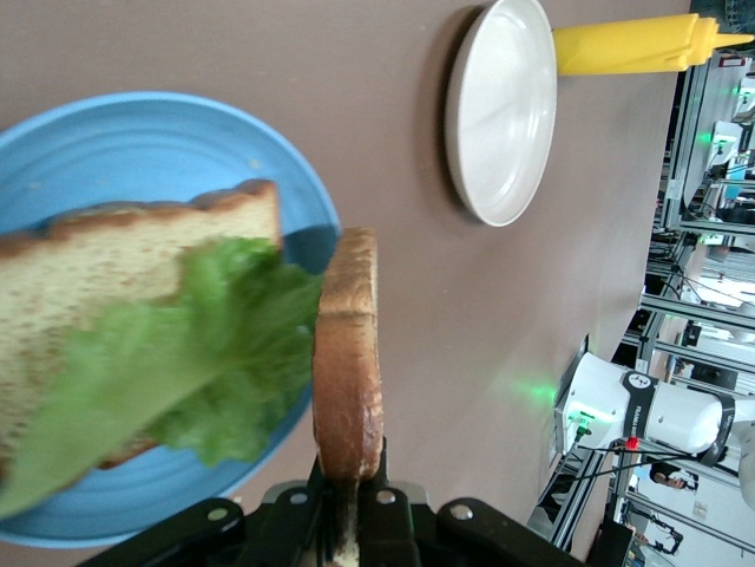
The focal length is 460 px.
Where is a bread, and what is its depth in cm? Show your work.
Position in the image: (347, 401)
Edge pixels: (313, 357), (376, 354)
Size in the image = √((376 − 313)² + (357 − 354)²) = 63 px
True size ≈ 1.7 cm
Distance from the camera = focal length × true size / size in the image = 460 × 1.7 / 63 = 12.4 cm
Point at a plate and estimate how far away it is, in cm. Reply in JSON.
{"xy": [124, 147], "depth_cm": 19.3}
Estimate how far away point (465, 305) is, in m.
0.50
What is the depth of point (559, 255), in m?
0.72
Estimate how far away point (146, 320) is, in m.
0.18
